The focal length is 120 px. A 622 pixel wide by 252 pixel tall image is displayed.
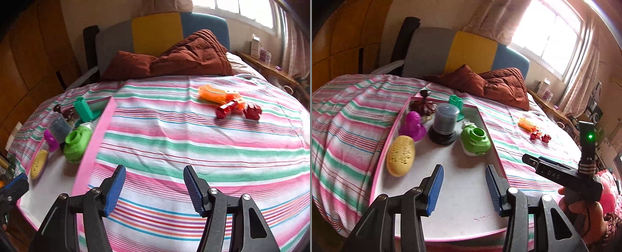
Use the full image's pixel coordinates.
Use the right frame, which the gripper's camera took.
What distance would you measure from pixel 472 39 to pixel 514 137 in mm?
911

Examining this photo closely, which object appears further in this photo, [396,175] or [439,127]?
[439,127]

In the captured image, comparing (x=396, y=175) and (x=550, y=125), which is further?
(x=550, y=125)

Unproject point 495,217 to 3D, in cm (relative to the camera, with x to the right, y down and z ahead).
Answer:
(4.6, 12.4, 14.5)

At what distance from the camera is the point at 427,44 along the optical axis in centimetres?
74.9

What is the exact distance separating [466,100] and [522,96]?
0.345 meters

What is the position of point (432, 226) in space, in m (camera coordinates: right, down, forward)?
(-0.041, 0.116, 0.116)

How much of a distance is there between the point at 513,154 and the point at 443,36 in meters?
1.027

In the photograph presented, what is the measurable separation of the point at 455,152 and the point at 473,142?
0.041m

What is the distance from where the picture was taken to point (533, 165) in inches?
7.37

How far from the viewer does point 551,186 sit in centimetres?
22.8

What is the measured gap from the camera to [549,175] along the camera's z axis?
133 millimetres

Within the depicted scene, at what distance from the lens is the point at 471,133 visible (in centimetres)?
21.2

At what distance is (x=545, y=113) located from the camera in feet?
3.064

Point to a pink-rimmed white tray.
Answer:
(463,197)

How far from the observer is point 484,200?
0.164 metres

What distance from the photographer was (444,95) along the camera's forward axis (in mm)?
399

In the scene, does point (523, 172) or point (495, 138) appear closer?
point (523, 172)
